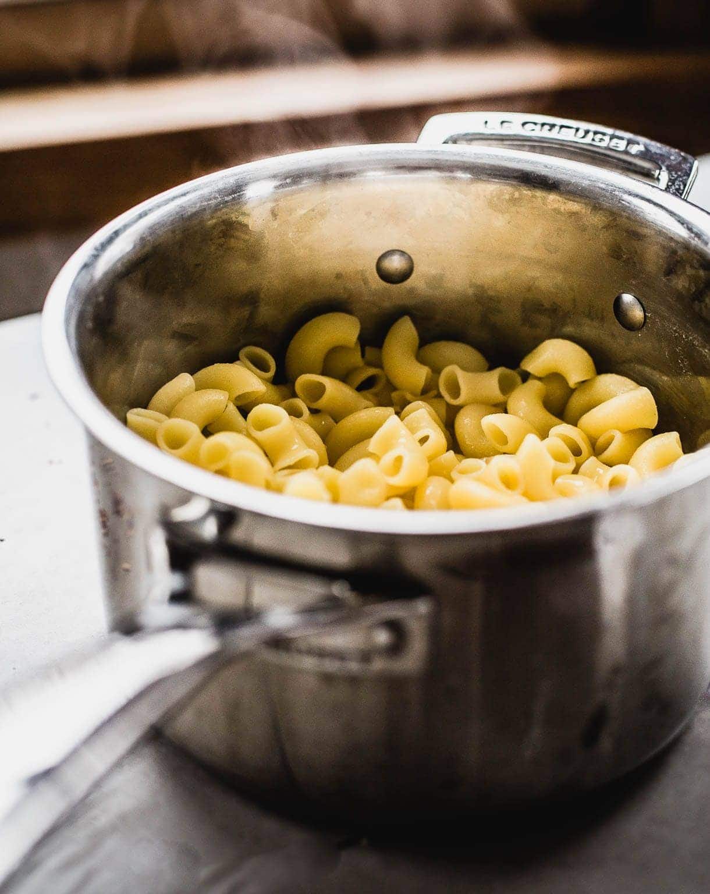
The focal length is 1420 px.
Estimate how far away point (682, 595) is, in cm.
35.0
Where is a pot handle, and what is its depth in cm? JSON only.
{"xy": [568, 144], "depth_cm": 46.8}
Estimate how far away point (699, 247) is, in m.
0.415
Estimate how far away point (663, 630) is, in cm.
35.1
